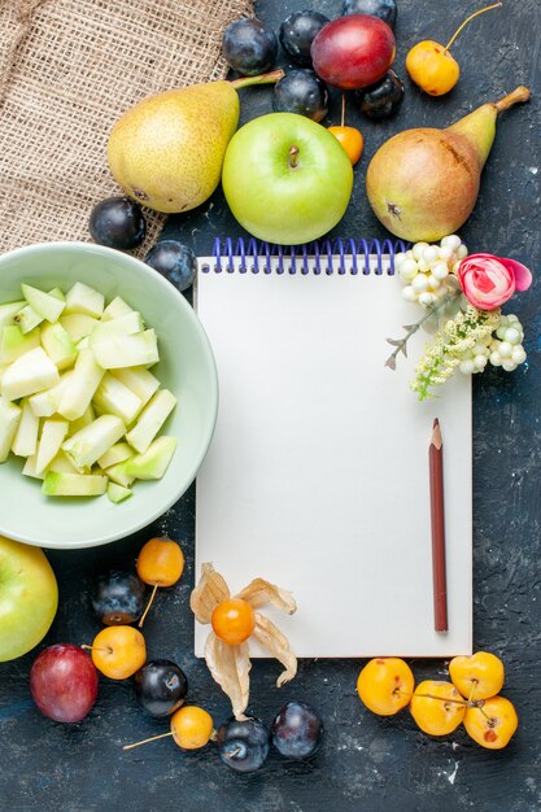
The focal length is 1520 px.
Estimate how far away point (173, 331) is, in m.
0.746
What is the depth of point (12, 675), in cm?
79.6
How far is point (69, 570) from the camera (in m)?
0.797
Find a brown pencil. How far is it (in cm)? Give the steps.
Location: (439, 532)
Endpoints: (436, 418), (441, 631)
Size in the image = sqrt((441 - 436)^2 + (631 - 418)^2) = 213 px
Actual size: about 11.1 cm
Distance from the camera = focal length * actual size / size in the image = 1520 * 11.1 / 213 = 79.2 cm
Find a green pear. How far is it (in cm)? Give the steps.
Location: (177, 143)
Endpoints: (125, 191), (280, 70)
Size in the image = sqrt((280 - 125)^2 + (191 - 70)^2) = 197 px
Actual size: about 9.9 cm
Distance from the camera = focal length * actual size / size in the image = 1520 * 9.9 / 197 = 76.4 cm
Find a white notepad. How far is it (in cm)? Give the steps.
Location: (332, 463)
Endpoints: (274, 261), (383, 654)
Size in the image = sqrt((383 - 274)^2 + (654 - 261)^2) = 408 px
Actual size: about 21.4 cm
Distance from the camera = focal length * actual size / size in the image = 1520 * 21.4 / 408 = 79.7 cm
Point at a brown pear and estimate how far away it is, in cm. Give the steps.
Location: (433, 174)
Endpoints: (383, 223), (524, 87)
Size in the image = sqrt((524 - 383)^2 + (223 - 87)^2) = 196 px
Actual size: about 9.9 cm
Distance from the camera = focal length * actual size / size in the image = 1520 * 9.9 / 196 = 76.8 cm
